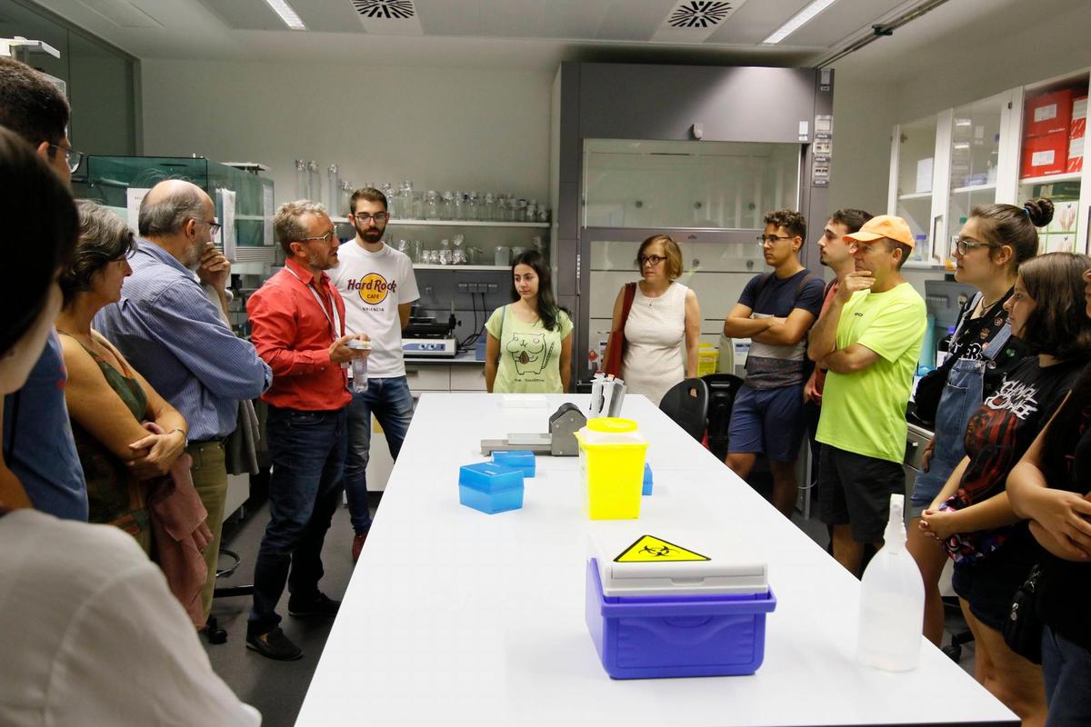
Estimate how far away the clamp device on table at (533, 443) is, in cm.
240.0
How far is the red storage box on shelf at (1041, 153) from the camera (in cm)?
339.8
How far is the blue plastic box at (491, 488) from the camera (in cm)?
187.2
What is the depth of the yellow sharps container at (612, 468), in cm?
175.4
